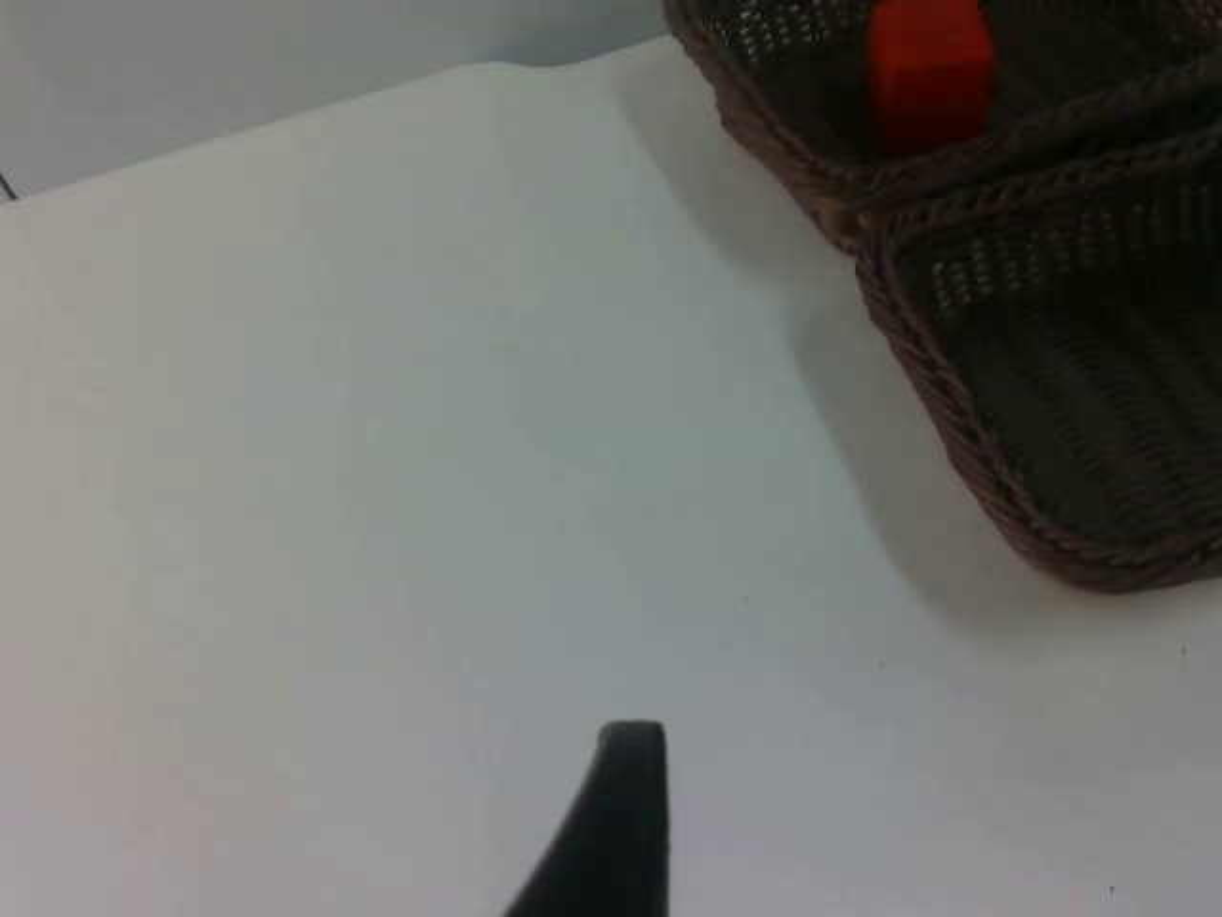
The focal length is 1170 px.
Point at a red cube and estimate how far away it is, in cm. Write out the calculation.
Location: (930, 46)
Edges: (871, 78), (991, 78)
Size in pixels = 991 - 871 = 120 px
Real size ≈ 5.4 cm
Depth = focal length * real size / size in pixels = 1170 * 5.4 / 120 = 52.6 cm
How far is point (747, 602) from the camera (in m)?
0.466
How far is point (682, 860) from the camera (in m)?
0.410
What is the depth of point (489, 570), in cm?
48.6
